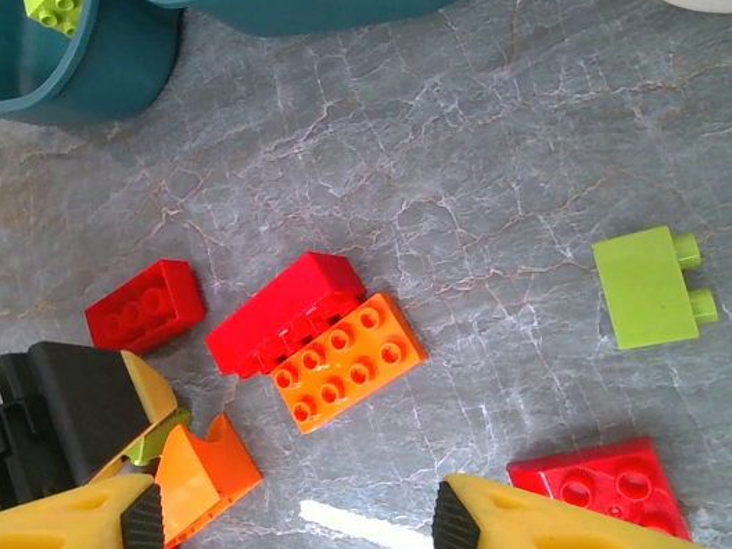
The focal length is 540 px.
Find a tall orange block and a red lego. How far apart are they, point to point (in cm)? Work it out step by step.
Tall orange block: pixel (370, 347), depth ≈ 21.5 cm
Red lego: pixel (617, 480), depth ≈ 16.1 cm
Gap in the image plane ≈ 7.5 cm
Depth gap = 21.5 - 16.1 = 5.4 cm
Total distance = sqrt(gap in the image plane^2 + depth gap^2) = sqrt(7.5^2 + 5.4^2) = 9.2 cm
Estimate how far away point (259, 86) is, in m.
0.258
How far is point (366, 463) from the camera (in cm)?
22.7
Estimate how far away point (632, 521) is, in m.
0.160
